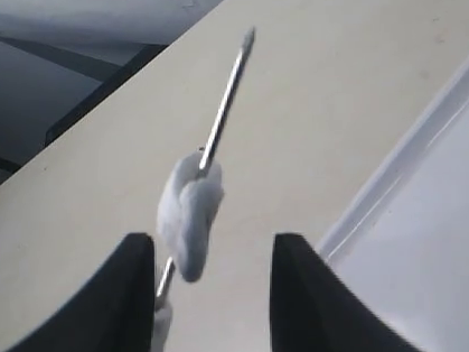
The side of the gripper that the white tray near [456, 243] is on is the right.
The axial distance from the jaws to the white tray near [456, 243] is 7.3 in.
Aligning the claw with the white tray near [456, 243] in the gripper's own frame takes 5.8 in to the right and 4.4 in down.
